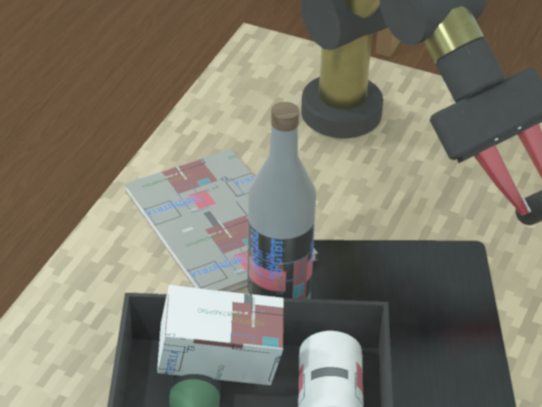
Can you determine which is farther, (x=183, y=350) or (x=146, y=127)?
(x=146, y=127)

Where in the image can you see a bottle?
(281, 215)

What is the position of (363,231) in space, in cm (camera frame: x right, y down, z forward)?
(11.9, 3.6, 174.1)

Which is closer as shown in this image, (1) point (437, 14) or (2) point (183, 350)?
(2) point (183, 350)

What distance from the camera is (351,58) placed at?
1.819 metres

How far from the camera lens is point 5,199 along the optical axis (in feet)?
10.194

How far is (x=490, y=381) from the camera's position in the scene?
1.554 m

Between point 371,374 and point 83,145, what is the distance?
1.828 m

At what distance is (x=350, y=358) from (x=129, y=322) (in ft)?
0.857

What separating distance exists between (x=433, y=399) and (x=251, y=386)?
0.675 ft

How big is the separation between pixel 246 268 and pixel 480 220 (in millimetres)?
323

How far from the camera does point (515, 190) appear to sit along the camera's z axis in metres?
1.607

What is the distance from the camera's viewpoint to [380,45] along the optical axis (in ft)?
11.624

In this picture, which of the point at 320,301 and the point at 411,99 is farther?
the point at 411,99

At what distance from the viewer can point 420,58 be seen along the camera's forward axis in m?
3.558

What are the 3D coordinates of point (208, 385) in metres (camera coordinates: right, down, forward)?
(-0.068, 0.197, 1.472)

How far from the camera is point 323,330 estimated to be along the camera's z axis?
5.144ft

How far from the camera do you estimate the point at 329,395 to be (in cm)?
143.9
